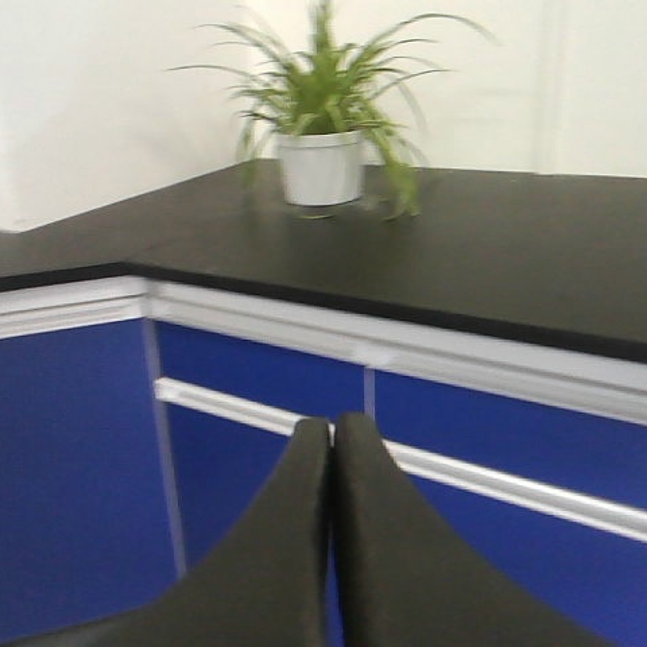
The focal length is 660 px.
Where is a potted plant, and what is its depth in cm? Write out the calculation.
Pixel: (314, 97)
Endpoints: (316, 204), (335, 40)
Size in pixels = sqrt((335 - 316)^2 + (204 - 40)^2) = 165 px
True size ≈ 29.7 cm
Distance from the camera = focal length * true size / size in pixels = 660 * 29.7 / 165 = 118.8 cm
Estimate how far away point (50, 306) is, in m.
0.990
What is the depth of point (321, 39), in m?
1.201
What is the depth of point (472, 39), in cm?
133.9
